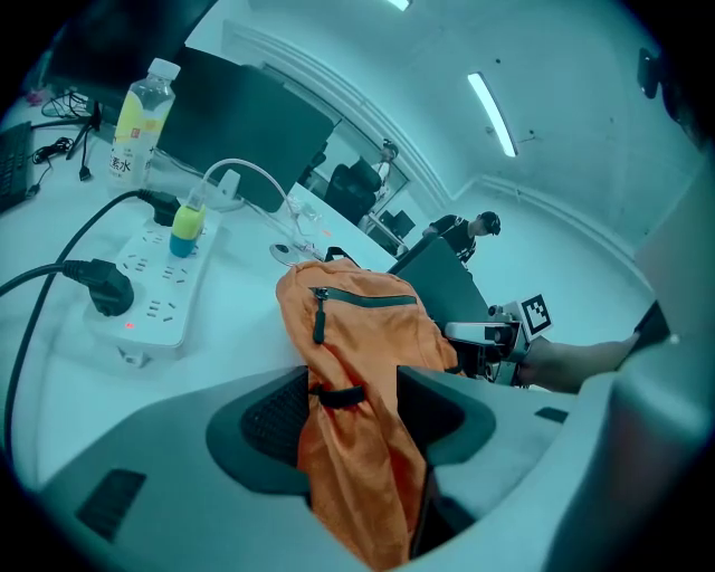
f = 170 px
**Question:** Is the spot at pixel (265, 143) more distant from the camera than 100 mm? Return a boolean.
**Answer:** true

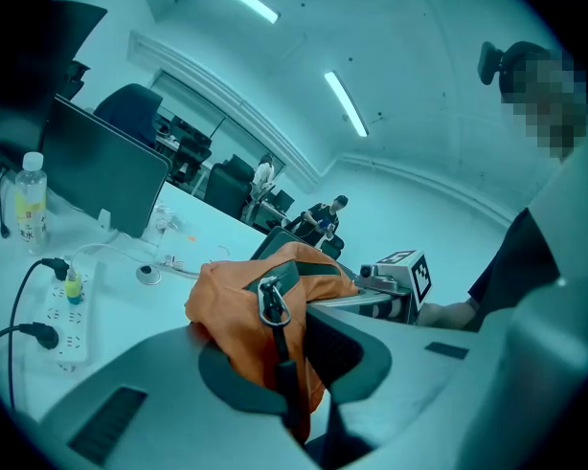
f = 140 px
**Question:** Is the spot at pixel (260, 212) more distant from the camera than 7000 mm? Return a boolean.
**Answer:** false

